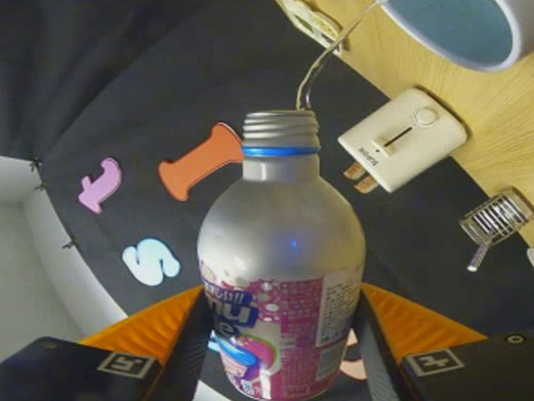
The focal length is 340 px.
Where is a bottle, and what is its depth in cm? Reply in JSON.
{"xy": [284, 248], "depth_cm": 10.0}
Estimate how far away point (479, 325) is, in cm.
64.2
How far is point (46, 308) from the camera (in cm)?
133.0
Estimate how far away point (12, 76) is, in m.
0.613
